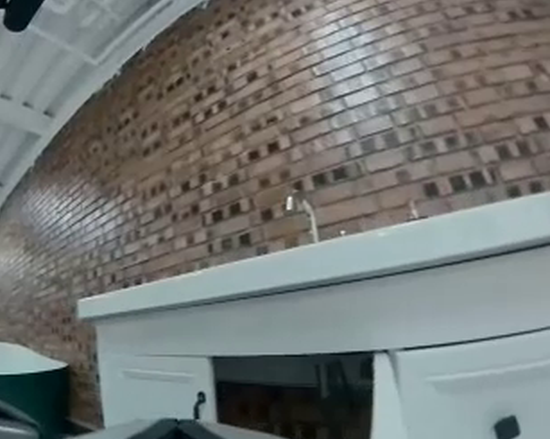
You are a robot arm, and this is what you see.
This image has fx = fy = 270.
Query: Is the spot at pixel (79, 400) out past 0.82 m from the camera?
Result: yes
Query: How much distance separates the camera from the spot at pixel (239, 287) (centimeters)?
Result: 38.0 cm
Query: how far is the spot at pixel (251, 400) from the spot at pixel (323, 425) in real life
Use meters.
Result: 0.253 m
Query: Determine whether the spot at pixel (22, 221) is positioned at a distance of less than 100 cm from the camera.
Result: no
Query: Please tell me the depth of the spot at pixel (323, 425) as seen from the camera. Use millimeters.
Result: 717 mm
